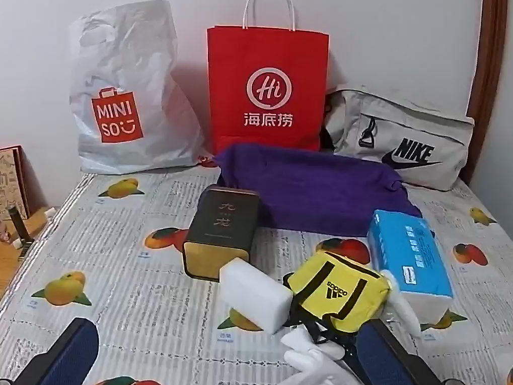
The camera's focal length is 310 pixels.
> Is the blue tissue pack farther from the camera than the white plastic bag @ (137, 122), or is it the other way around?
the white plastic bag
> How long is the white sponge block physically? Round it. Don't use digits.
four inches
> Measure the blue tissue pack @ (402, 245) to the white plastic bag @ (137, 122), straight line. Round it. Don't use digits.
eighteen inches
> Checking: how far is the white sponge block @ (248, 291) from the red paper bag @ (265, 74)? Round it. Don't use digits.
sixteen inches
